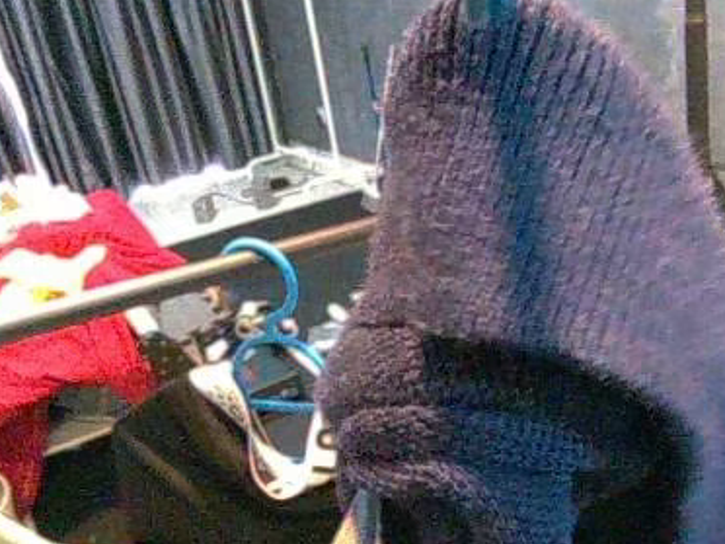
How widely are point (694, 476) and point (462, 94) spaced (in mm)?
43

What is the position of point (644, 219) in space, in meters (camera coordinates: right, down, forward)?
(0.026, -0.005, 0.072)

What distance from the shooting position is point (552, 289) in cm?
6.9

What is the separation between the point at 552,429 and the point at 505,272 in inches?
0.59

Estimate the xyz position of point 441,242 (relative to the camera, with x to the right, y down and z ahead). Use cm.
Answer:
(0.7, -0.3, 7.3)

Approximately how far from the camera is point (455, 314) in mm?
72

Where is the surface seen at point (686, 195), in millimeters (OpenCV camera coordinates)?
(31, -7, 75)

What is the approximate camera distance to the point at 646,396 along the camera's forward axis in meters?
0.07

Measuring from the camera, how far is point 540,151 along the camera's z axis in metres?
0.07

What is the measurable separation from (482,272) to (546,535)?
25 millimetres

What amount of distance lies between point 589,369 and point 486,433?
0.036ft

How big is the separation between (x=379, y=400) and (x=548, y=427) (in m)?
0.02

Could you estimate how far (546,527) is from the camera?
7.0 centimetres

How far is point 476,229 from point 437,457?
0.070 ft

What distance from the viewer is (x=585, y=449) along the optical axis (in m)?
0.07

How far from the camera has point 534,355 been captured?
2.76 inches

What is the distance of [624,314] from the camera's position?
7.0cm

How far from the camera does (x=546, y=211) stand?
0.230 ft
